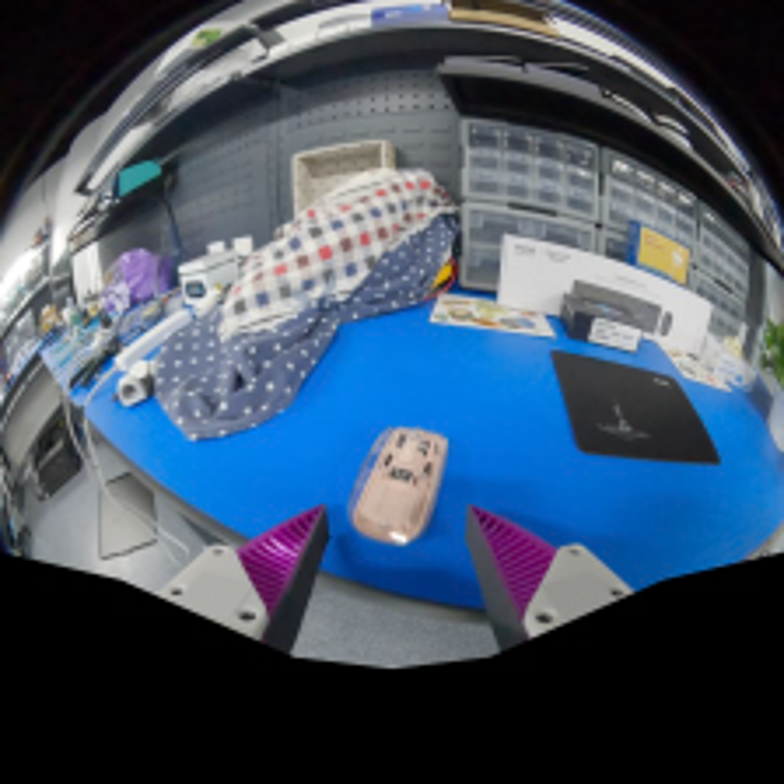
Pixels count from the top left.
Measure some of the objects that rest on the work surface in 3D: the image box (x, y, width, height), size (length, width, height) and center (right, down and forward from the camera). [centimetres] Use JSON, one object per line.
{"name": "beige computer mouse", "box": [350, 427, 98, 119], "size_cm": [10.0, 6.0, 1.9], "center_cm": [0.7, 6.8, 22.7]}

